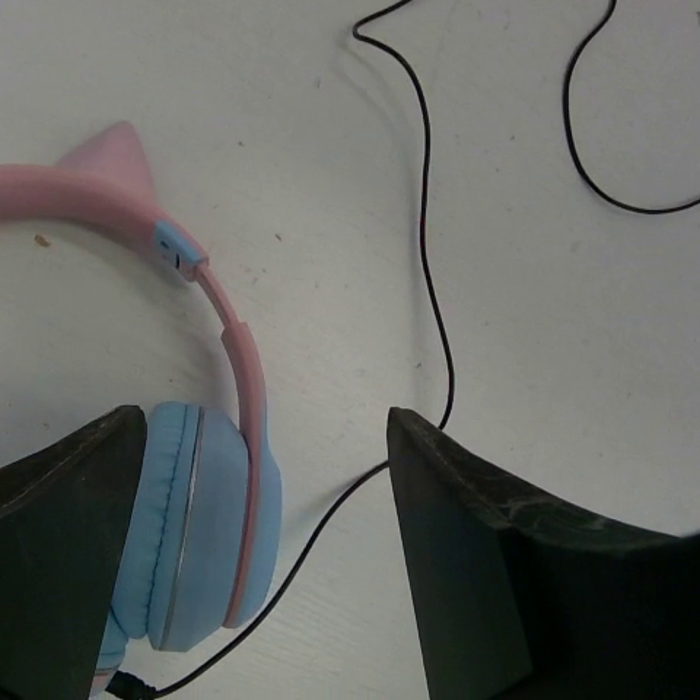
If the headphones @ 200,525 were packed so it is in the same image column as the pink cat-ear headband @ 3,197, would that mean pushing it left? Yes
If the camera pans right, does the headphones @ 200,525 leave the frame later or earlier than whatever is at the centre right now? Earlier
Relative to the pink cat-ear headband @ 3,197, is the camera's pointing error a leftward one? No
